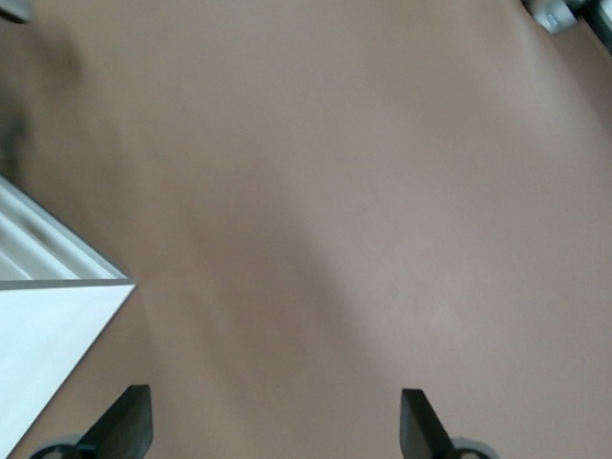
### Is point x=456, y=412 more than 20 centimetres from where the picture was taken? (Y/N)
Y

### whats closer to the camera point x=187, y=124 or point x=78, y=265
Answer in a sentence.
I'd say point x=78, y=265.

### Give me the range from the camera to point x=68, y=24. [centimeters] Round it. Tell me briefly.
Looks like 56 centimetres.

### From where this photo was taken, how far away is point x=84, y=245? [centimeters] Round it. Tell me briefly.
Roughly 52 centimetres from the viewpoint.

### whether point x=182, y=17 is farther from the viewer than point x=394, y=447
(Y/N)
Y

